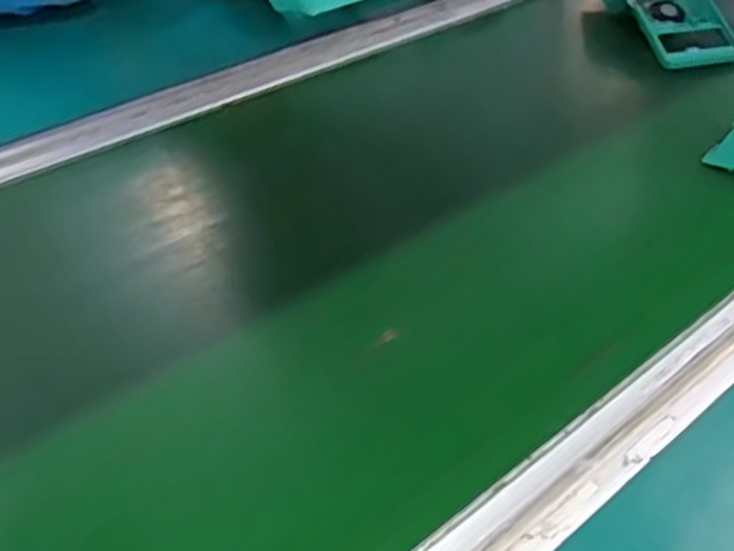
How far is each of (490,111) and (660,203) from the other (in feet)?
0.654

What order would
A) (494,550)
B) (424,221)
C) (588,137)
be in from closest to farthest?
(494,550), (588,137), (424,221)

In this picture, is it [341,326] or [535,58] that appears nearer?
[535,58]

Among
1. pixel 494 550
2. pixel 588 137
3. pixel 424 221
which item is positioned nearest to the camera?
pixel 494 550

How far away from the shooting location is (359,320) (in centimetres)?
88.0

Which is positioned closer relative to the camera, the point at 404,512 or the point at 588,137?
the point at 588,137

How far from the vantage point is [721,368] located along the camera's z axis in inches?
15.87

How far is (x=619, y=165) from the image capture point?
74.3cm

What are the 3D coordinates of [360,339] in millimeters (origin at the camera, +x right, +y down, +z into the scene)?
(-5, 71, 882)

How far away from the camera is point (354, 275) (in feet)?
2.877

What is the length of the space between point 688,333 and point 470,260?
0.413m

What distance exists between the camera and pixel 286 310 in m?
0.890

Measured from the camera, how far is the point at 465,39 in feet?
2.635

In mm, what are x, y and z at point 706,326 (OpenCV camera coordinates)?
(195, 30, 427)

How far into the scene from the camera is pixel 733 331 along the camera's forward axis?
422mm

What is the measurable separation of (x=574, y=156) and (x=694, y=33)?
0.161 metres

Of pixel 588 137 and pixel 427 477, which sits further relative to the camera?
pixel 427 477

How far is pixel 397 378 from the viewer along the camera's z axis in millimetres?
874

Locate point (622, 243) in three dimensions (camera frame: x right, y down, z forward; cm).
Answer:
(25.5, -3.2, 75.5)

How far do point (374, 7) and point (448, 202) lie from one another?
8.31 inches

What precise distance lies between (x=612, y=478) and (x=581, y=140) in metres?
0.483

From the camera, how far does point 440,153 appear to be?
2.684 ft

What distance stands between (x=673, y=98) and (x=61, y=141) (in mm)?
537
